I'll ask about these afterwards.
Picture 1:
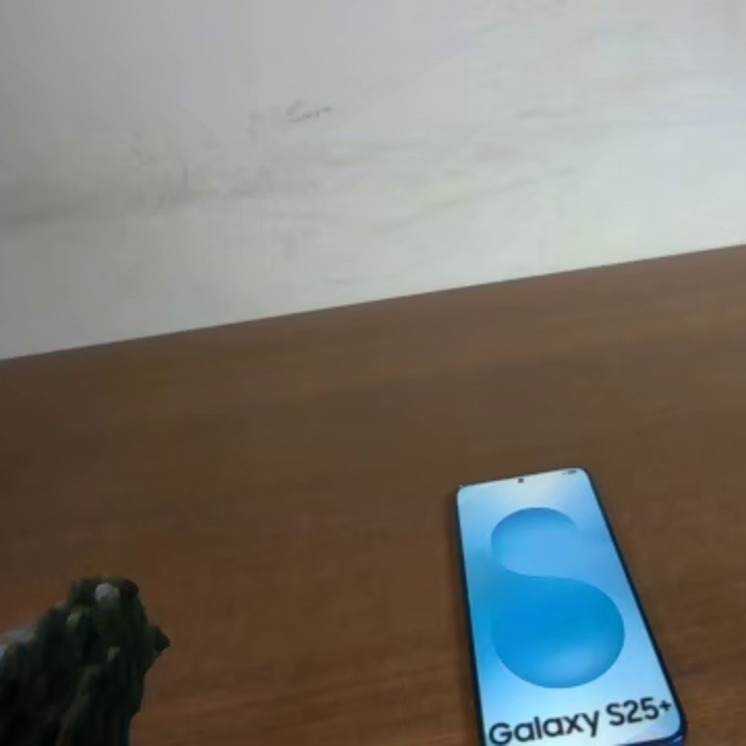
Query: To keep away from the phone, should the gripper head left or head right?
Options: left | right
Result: left
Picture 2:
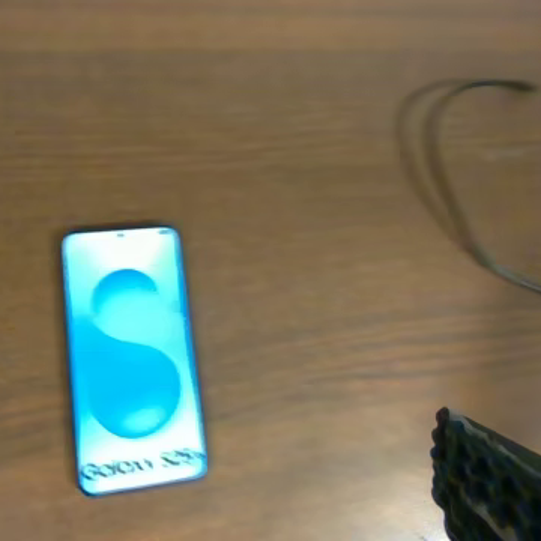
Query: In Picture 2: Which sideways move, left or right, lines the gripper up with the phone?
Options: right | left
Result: left
